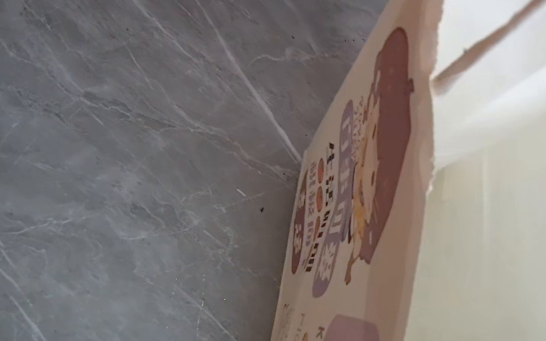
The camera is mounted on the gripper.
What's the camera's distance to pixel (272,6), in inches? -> 16.8 in
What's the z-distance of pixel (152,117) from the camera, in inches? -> 15.2 in
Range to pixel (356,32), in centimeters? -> 43.4 cm
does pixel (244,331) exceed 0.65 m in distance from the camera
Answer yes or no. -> No
